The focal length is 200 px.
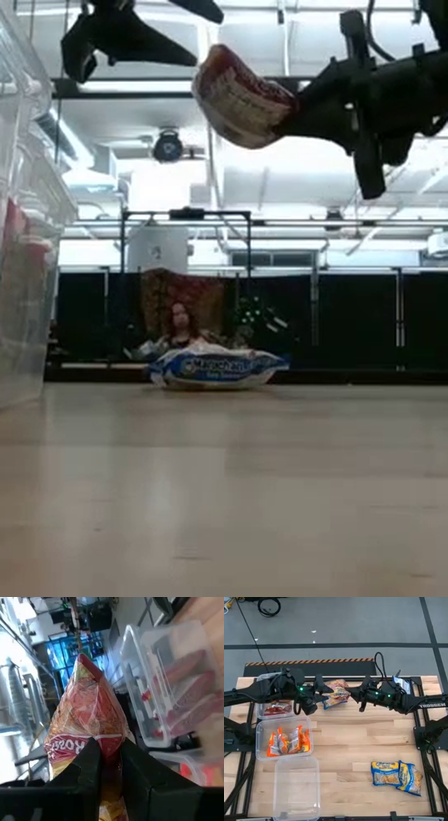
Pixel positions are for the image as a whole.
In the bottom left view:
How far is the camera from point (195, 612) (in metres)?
0.44

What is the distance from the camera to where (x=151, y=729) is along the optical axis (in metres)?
0.52

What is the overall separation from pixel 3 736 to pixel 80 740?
14.614 feet

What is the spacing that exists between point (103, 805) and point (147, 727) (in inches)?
17.58

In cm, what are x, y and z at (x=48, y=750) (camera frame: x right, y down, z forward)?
(-3.6, 2.4, 11.2)

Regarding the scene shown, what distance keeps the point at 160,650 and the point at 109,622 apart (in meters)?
4.67

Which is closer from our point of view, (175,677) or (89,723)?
(89,723)

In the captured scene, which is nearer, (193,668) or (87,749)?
(87,749)

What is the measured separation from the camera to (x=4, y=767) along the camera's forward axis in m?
3.72

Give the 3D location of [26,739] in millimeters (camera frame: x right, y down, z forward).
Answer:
(-2006, 728, 4571)

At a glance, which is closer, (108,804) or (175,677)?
(108,804)

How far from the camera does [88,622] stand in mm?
4618

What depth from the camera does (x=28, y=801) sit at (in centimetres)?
3.3

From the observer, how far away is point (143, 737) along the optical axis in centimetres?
53.5

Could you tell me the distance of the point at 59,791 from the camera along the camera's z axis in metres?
0.03

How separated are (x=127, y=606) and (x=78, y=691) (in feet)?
12.50

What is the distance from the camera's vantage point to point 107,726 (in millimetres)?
101
